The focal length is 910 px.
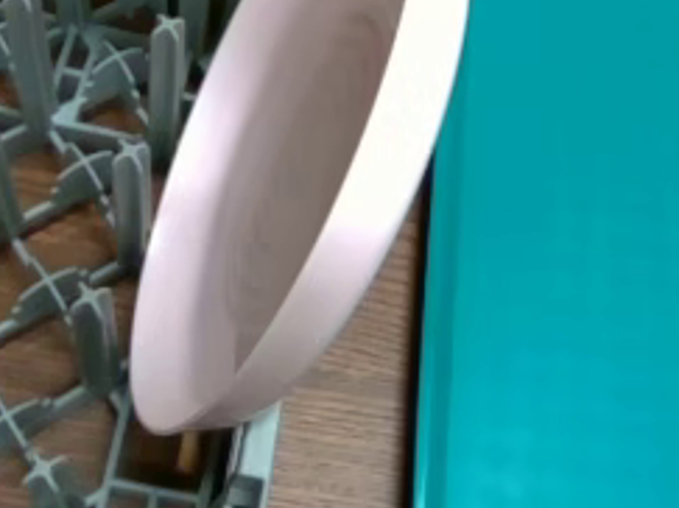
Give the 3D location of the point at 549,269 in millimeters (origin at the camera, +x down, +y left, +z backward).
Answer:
(7, -91, -407)

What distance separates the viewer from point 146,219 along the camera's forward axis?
0.32 metres

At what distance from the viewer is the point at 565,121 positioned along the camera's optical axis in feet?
1.46

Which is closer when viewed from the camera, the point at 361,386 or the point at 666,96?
the point at 361,386

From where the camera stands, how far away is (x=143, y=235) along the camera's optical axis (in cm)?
33.3

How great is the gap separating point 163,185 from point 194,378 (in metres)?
0.13

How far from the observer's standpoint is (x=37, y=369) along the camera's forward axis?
1.120 feet

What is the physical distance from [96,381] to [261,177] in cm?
9.4

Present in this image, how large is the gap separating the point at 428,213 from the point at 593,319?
8.5cm

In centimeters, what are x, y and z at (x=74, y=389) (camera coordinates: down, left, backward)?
(5.0, 9.8, -32.8)

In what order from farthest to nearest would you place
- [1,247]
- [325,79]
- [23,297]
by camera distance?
[1,247] > [23,297] > [325,79]

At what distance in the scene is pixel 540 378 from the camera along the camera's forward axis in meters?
0.38

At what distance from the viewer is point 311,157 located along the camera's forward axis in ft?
0.95

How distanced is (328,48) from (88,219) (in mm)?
138

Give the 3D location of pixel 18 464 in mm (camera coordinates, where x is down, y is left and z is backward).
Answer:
(77, 118, -321)

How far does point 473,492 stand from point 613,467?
0.06 m

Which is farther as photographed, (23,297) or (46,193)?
(46,193)

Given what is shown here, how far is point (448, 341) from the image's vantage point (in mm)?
377

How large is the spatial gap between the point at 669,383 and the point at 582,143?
0.12 meters

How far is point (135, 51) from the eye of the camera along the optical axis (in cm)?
37.6

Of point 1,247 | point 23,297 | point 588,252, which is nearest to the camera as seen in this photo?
point 23,297

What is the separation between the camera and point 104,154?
35.3 centimetres
